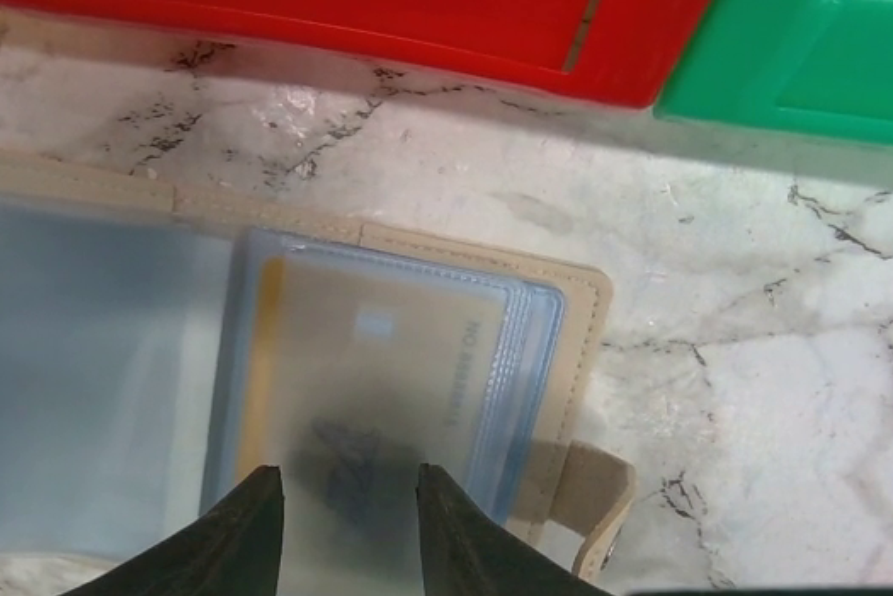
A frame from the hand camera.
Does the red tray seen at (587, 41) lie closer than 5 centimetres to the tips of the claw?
no
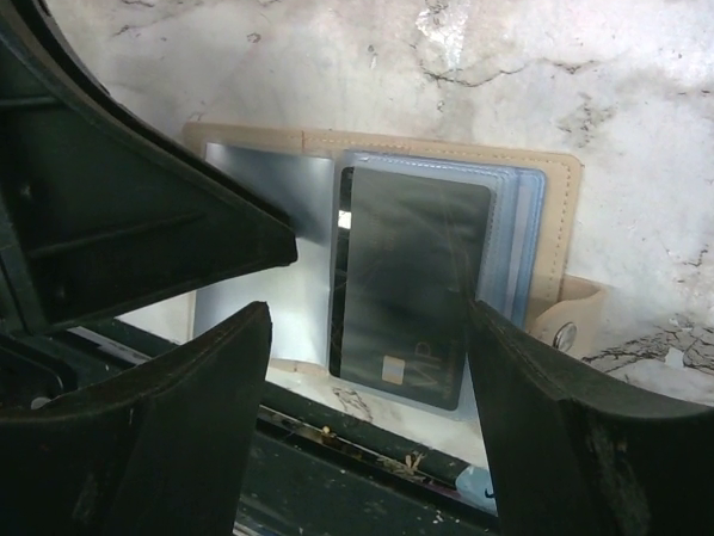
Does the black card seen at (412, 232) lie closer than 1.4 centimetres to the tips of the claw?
no
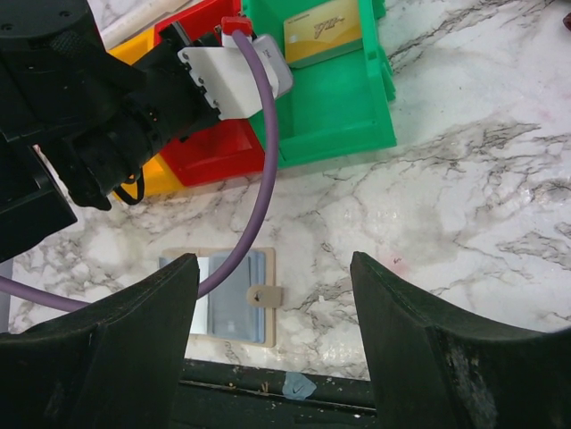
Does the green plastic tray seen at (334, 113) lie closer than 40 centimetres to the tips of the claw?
yes
